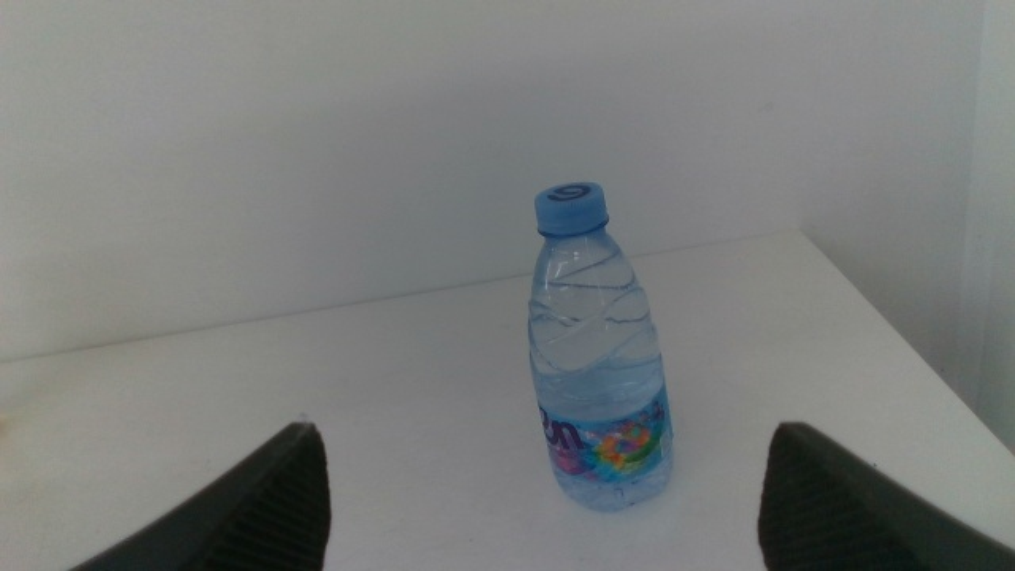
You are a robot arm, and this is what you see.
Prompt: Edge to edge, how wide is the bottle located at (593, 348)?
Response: 6.1 cm or so.

